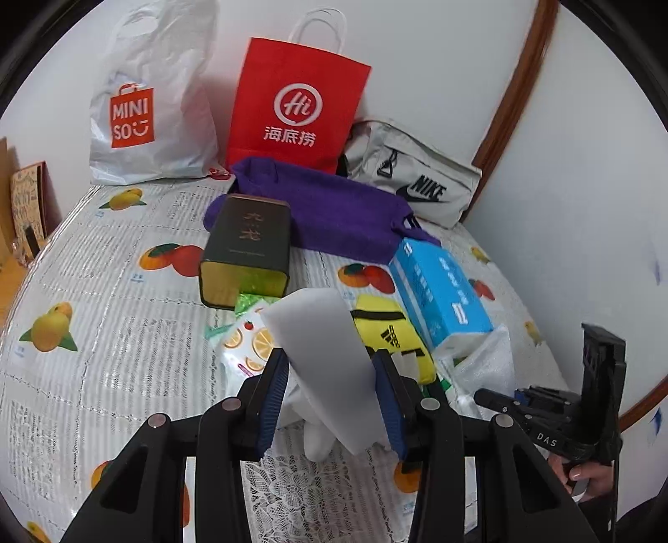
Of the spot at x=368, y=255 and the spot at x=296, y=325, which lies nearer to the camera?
the spot at x=296, y=325
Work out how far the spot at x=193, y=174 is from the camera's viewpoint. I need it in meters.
roughly 0.367m
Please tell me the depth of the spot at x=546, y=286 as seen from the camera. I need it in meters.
roughly 0.510m
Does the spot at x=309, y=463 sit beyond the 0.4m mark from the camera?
no
